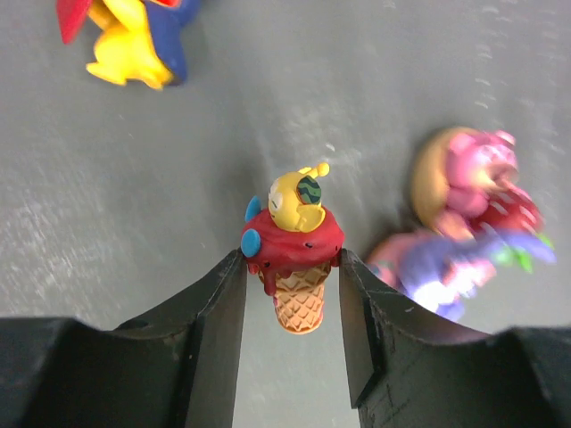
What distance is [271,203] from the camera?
12.7 cm

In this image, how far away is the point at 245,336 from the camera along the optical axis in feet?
0.63

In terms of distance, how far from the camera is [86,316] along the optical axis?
0.543 feet

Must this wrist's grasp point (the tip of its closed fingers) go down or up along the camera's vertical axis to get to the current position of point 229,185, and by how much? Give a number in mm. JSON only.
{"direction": "up", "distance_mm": 34}

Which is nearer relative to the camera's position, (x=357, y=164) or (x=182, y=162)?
(x=182, y=162)

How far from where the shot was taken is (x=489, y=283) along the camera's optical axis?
234mm

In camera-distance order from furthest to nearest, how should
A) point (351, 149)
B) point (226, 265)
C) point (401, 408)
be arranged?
1. point (351, 149)
2. point (226, 265)
3. point (401, 408)

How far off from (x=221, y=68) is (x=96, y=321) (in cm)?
13.5

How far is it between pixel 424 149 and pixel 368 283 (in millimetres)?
123

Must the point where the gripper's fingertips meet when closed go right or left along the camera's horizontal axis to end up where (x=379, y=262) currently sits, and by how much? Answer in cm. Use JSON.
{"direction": "right", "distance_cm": 4.7}

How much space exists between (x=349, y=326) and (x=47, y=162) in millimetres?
142

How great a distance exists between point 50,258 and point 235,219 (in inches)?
3.36

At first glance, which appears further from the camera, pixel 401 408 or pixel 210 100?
pixel 210 100

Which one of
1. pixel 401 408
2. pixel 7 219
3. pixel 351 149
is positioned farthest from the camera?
pixel 351 149

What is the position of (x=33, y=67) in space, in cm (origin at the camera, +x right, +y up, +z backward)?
(-10.5, 6.0, -14.1)

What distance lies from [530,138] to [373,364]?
8.22 inches

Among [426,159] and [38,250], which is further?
[426,159]

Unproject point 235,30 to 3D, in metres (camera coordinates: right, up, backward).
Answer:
(-0.025, 0.085, -0.159)

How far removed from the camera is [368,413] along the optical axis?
0.295 ft

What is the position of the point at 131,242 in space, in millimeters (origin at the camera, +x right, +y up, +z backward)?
(-75, -13, -165)

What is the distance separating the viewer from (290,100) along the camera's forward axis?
0.566 feet

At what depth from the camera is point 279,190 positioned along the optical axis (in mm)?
125

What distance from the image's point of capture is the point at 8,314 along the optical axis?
6.13 inches

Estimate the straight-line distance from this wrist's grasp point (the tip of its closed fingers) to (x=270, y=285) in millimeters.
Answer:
19

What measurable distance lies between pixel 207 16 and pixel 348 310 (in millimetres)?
139

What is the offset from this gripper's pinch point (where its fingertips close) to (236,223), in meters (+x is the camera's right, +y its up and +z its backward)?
(-0.028, 0.015, -0.028)

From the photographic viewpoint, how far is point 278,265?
0.422 feet
